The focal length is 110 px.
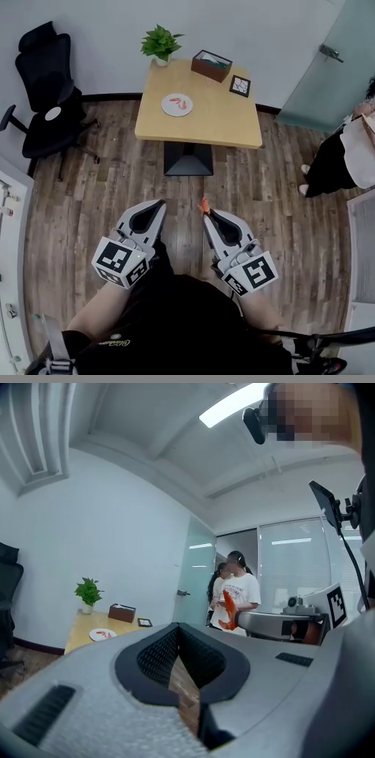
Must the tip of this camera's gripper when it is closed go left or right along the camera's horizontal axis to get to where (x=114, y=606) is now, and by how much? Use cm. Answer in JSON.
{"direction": "left", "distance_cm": 60.7}

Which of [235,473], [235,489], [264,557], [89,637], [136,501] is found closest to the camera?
[89,637]

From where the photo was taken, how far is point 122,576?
1.181 m

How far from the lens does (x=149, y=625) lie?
0.823m

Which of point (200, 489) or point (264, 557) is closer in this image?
point (264, 557)

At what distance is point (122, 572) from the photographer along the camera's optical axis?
1188 mm

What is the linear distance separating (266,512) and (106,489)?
2.690 m

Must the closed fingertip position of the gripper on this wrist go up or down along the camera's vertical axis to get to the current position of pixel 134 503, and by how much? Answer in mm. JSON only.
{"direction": "up", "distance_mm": 973}

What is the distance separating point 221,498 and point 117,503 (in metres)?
2.563

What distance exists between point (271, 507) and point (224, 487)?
1162 mm

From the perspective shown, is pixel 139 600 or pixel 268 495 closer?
pixel 139 600

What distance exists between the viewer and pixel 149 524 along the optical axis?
1426mm

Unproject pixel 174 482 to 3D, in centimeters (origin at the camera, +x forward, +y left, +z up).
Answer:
(191.2, 25.0, 183.4)

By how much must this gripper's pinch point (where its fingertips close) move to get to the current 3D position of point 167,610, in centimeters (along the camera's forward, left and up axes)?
(151.2, 29.1, -57.6)

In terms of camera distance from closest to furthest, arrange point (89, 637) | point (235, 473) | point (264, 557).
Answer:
point (89, 637), point (264, 557), point (235, 473)

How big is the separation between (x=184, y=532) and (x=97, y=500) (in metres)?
1.396

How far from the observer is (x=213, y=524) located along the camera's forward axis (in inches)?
102.90

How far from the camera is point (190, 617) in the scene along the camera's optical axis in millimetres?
1899

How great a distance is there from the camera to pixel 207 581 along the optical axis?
224.1cm

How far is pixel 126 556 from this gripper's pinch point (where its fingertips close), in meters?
1.353

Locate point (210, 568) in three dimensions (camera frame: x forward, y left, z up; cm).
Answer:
(230.8, -48.6, 3.8)

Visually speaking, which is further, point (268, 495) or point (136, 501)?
point (268, 495)

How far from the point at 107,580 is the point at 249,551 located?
2309 mm

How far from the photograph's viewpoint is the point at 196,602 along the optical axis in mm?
2020

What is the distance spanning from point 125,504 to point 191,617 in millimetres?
2082

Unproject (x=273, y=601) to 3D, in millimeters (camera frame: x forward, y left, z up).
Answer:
(1465, -1320, -478)

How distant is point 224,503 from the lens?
2.506 meters
